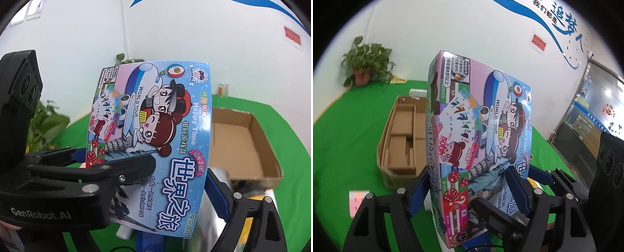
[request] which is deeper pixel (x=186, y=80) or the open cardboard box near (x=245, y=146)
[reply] open cardboard box near (x=245, y=146)
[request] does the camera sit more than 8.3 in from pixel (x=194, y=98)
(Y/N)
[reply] N.
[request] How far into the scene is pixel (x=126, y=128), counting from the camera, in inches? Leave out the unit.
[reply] 4.3
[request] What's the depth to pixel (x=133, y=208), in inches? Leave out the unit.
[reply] 3.8
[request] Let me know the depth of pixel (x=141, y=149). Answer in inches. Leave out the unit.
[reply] 4.1
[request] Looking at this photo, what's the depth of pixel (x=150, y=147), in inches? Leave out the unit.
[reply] 4.0
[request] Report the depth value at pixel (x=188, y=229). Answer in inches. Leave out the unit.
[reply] 3.2
